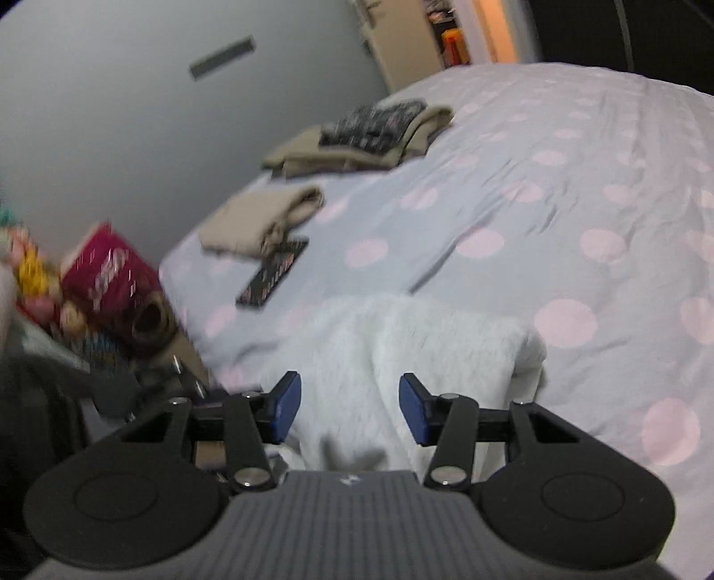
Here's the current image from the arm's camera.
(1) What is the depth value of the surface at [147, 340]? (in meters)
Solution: 1.36 metres.
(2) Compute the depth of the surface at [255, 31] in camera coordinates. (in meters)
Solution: 1.37 metres.
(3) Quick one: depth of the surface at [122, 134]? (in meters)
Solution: 1.20 metres.
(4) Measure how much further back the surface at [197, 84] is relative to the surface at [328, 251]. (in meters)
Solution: 0.78 metres.
